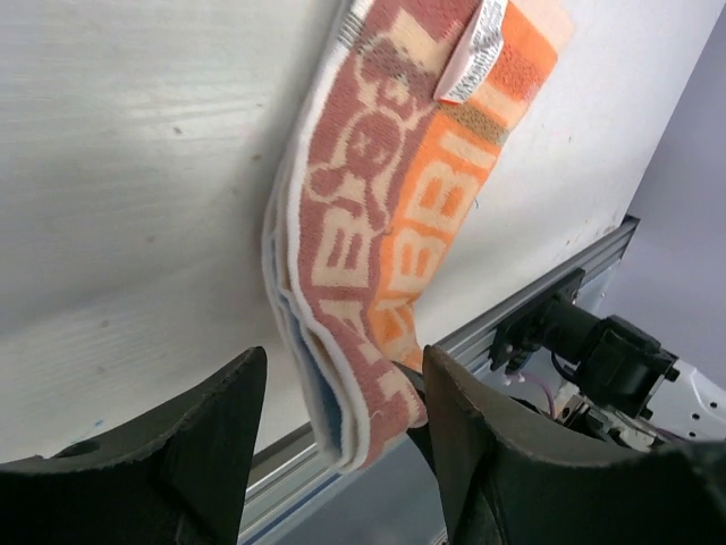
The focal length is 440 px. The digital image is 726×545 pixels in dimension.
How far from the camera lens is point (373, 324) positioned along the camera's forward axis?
9.17 inches

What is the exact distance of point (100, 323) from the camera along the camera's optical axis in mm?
161

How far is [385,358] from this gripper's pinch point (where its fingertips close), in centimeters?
4.6

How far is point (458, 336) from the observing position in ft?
1.357

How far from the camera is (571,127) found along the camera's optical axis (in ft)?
1.208

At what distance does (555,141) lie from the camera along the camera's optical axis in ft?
1.177

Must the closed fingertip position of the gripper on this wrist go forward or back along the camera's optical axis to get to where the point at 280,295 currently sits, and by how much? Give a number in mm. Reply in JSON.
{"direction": "forward", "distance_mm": 26}

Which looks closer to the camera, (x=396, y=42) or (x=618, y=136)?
(x=396, y=42)

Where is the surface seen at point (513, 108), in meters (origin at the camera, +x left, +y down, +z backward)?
(-0.077, -0.091, -0.238)

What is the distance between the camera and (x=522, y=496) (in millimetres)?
59

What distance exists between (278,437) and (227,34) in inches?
8.97

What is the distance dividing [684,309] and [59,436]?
0.812m

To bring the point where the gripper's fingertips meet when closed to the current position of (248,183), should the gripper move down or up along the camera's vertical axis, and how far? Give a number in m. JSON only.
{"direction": "up", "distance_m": 0.062}

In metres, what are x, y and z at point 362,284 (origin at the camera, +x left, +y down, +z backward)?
(0.004, 0.004, -0.221)

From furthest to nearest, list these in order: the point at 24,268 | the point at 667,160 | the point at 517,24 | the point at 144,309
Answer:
the point at 667,160 → the point at 517,24 → the point at 144,309 → the point at 24,268

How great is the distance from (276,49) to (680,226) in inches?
27.83

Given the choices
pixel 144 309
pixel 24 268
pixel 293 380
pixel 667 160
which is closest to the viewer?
pixel 24 268

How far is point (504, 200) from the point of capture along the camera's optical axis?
1.131 ft

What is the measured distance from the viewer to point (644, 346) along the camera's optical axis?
0.442 m

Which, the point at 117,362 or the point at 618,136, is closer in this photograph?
the point at 117,362

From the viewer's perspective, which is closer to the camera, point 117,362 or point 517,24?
point 117,362

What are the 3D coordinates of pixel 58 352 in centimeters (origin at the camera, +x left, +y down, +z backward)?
(11.1, 2.7, -15.5)

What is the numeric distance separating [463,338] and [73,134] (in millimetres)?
354

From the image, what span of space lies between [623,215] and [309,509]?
568 millimetres

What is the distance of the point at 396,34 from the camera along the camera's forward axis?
0.173 metres

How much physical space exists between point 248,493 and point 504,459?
26.3cm

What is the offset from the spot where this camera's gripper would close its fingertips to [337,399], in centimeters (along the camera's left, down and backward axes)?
(0.4, 2.0, -1.3)
